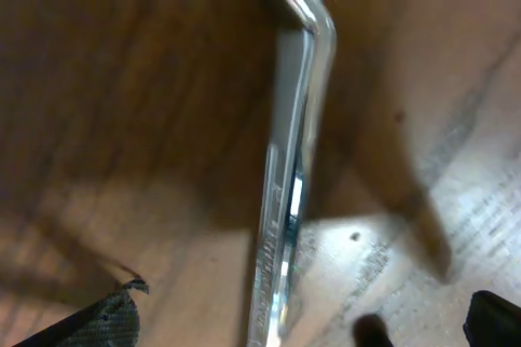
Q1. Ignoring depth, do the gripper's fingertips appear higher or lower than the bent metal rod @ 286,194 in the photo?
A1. lower

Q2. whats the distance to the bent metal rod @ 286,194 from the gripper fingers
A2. 3.6 cm

